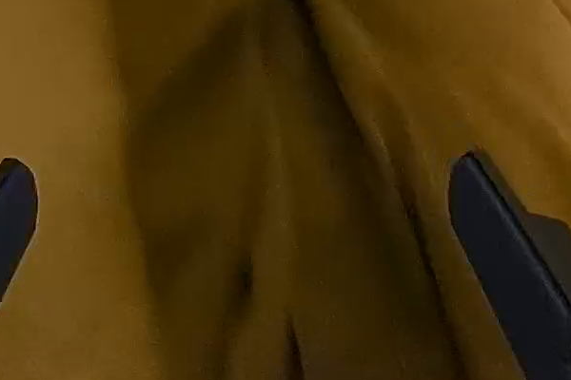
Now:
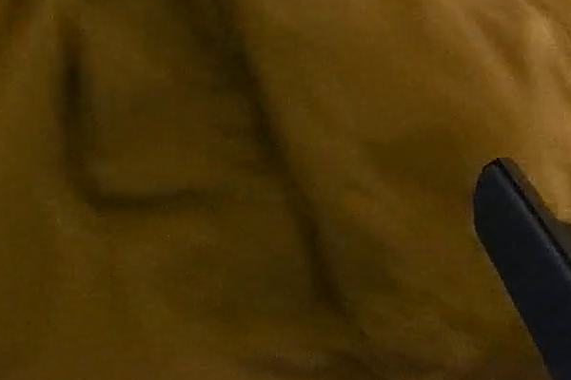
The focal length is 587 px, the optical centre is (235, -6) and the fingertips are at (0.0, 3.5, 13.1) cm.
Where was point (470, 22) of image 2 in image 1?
out of view
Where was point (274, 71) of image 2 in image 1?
[471, 325]
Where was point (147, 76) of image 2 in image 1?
[351, 338]
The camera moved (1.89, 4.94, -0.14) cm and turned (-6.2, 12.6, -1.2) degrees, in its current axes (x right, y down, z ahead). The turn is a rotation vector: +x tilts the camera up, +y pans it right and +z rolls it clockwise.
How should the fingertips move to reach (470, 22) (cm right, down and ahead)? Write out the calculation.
Same point in image 1: out of view, so can't triangulate
Depth ≈ 19.0 cm
Right of the camera ≈ 8.1 cm
Down from the camera ≈ 0.9 cm
Offset = (right, down, depth) - fingertips = (8.1, 0.9, 19.0) - (0.0, 3.5, 13.1) = (8.1, -2.6, 5.9) cm
Is that point where the fingertips would close? no
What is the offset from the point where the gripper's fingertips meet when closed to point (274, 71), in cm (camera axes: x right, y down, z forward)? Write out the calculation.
Same point in image 1: (471, 325)
Lens distortion: too large to triangulate
Depth ≈ 14.9 cm
Right of the camera = (x - centre x) · depth / focal length = (274 - 235) · 14.9 / 587 = 1.0 cm
Down from the camera = (y - centre y) · depth / focal length = (71 - (-6)) · 14.9 / 587 = 2.0 cm
Offset = (right, down, depth) - fingertips = (1.0, 2.0, 14.9) - (0.0, 3.5, 13.1) = (1.0, -1.5, 1.8) cm
Is that point where the fingertips would close? no
